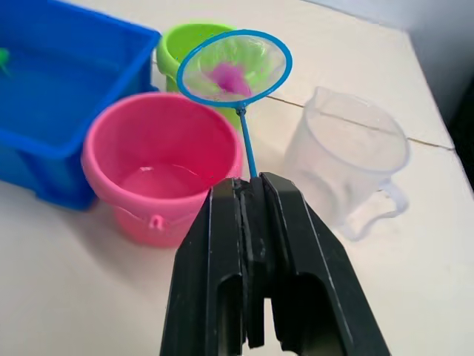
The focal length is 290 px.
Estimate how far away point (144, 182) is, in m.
0.27
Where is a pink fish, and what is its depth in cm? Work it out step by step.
Location: (228, 76)
Edges: (211, 74), (246, 82)
Apparent size = √((246 − 211)² + (82 − 74)²) = 36 px
Physical size ≈ 2.6 cm
Distance from the camera = focal length × physical size / apparent size = 290 × 2.6 / 36 = 20.9 cm
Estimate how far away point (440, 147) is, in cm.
39.6
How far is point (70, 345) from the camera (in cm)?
19.8
